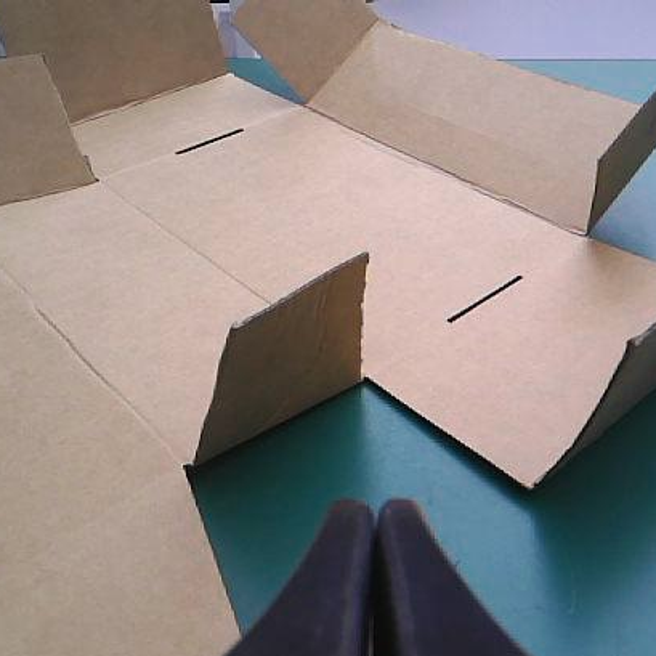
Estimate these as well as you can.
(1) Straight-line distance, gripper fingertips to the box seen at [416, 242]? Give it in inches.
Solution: 14.9 in
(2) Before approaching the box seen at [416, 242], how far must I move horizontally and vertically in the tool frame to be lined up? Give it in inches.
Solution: 1.2 in to the right, then 1.5 in down
